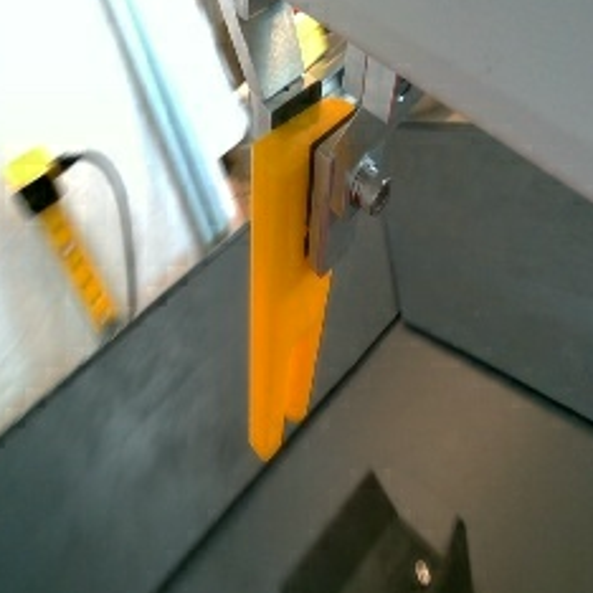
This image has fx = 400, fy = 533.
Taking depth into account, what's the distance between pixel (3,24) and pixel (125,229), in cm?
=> 21.3 centimeters.
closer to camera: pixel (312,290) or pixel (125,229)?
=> Pixel (312,290).
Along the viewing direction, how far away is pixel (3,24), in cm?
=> 43.9 centimeters.
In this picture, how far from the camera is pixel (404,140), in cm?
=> 57.0 centimeters.
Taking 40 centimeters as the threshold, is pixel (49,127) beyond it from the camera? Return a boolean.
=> True
